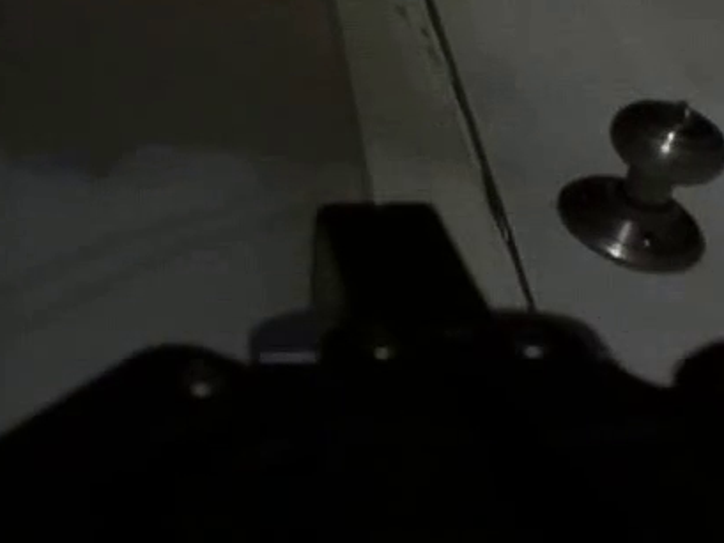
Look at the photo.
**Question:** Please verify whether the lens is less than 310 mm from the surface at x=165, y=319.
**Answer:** Nope.

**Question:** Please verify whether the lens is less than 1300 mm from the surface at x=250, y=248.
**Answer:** Yep.

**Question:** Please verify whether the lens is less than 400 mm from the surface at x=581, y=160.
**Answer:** Nope.

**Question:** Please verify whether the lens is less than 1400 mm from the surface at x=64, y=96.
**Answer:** Yep.

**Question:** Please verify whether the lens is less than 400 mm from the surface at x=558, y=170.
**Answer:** Nope.

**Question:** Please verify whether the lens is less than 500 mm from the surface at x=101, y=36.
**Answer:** Nope.

